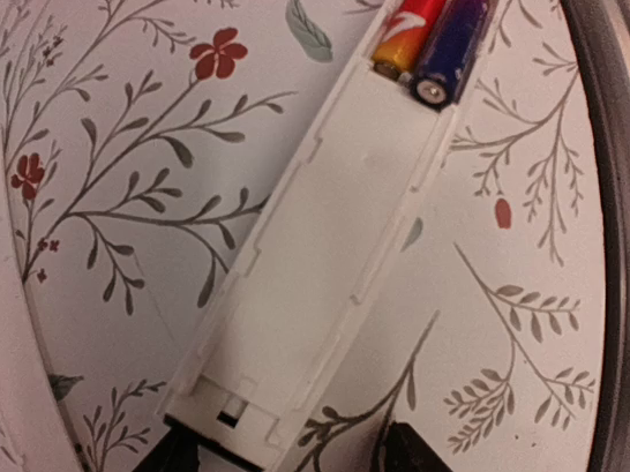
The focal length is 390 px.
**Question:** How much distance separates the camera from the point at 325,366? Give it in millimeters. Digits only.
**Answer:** 75

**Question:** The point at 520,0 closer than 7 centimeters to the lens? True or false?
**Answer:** false

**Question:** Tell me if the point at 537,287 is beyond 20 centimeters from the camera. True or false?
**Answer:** false

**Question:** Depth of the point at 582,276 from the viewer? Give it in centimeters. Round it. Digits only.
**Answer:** 10

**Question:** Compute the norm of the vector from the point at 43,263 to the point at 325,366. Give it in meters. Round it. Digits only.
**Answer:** 0.09

